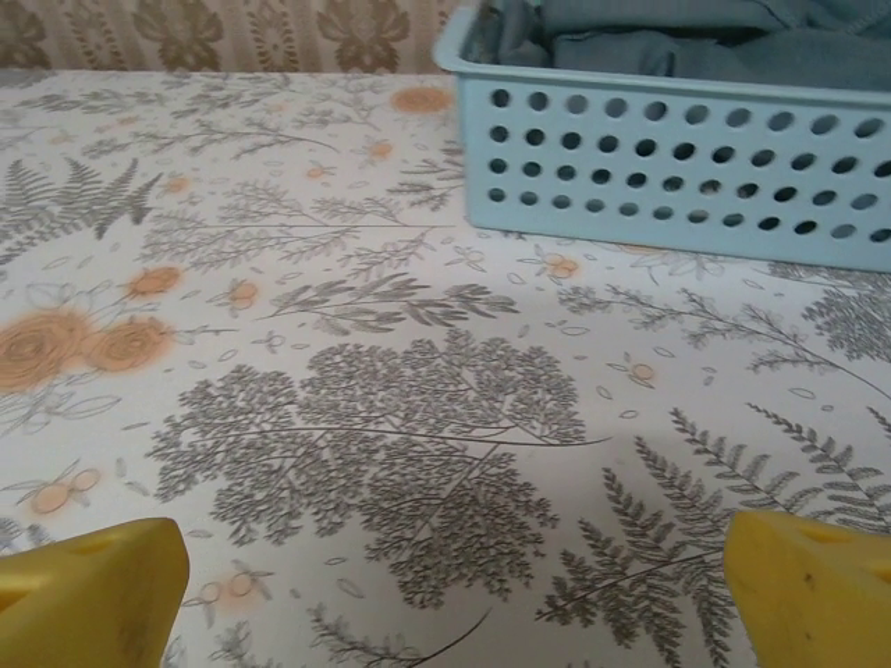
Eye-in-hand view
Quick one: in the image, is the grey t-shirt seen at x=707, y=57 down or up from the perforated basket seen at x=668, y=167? up
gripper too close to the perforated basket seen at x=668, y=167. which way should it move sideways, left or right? left
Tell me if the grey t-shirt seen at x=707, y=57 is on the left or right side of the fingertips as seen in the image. right
